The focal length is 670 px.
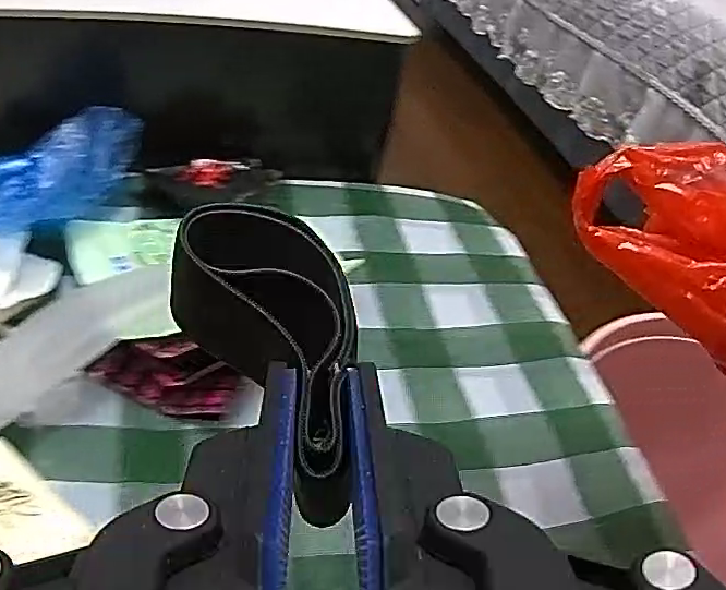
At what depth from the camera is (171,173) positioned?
0.339 m

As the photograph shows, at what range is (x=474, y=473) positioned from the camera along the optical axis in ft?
0.855

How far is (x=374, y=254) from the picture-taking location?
1.179 ft

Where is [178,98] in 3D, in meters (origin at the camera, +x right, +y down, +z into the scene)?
(-0.102, -0.107, 0.349)

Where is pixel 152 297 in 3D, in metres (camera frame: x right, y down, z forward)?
(-0.084, 0.002, 0.261)

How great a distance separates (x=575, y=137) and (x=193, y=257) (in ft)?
3.443

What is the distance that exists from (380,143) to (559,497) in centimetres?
23.8

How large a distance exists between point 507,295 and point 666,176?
184mm

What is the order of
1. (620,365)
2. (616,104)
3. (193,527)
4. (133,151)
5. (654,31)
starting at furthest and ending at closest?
(616,104) → (654,31) → (620,365) → (133,151) → (193,527)

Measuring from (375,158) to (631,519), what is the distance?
0.846ft

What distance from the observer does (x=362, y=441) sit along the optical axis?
3.85 inches

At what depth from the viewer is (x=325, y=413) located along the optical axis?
120 millimetres

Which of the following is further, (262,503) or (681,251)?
(681,251)

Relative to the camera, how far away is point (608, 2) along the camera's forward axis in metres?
0.937

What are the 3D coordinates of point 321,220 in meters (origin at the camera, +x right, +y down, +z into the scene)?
(-0.023, -0.041, 0.372)

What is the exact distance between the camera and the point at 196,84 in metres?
0.346

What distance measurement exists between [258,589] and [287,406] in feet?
0.125

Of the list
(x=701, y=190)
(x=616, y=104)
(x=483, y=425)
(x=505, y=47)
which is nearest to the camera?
(x=701, y=190)

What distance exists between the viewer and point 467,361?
0.310 metres

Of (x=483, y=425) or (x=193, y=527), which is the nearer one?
(x=193, y=527)

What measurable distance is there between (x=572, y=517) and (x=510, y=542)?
0.640ft

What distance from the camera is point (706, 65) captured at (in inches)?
29.76

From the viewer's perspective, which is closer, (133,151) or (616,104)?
(133,151)
